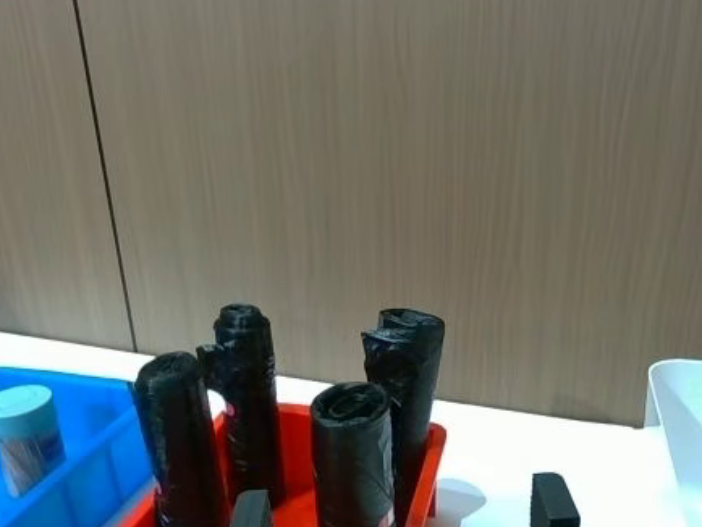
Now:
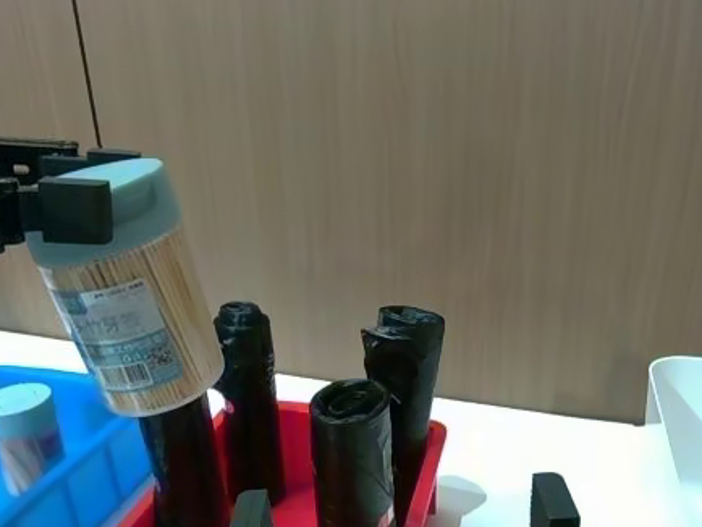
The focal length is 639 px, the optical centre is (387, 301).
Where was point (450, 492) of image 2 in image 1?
[450, 494]
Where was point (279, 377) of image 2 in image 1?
[279, 379]
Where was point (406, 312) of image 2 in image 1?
[407, 315]
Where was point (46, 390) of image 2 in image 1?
[46, 392]
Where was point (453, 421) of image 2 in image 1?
[452, 423]
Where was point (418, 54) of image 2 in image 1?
[418, 56]
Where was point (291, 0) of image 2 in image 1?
[292, 3]
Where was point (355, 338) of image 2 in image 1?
[354, 340]
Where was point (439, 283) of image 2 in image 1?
[439, 285]
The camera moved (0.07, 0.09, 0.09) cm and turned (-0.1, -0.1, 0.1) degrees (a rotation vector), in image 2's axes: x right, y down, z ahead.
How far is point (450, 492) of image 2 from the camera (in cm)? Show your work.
Match in image 1: (450, 494)
Lens distortion: small
Corrected for the turn = (450, 494) rotated by (0.1, 0.1, -0.1) degrees = (451, 493)
Disparity in x = 451 - 450 = 1 px, too small to triangulate
Estimated depth ~ 51.6 cm
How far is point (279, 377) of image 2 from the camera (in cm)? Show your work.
Match in image 1: (279, 379)
Lens distortion: small
Corrected for the turn = (279, 379) rotated by (0.1, 0.1, -0.1) degrees = (280, 378)
Disparity in x = 280 - 279 = 1 px, too small to triangulate
Estimated depth ~ 70.7 cm
